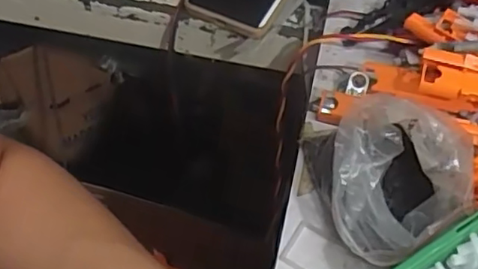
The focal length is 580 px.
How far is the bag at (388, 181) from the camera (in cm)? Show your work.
Edge pixels: (333, 227), (468, 136)
Physical size ≈ 9.9 cm
Apparent size = √((468 - 333)² + (227 - 136)²) = 163 px
Distance = focal length × physical size / apparent size = 580 × 9.9 / 163 = 35.2 cm
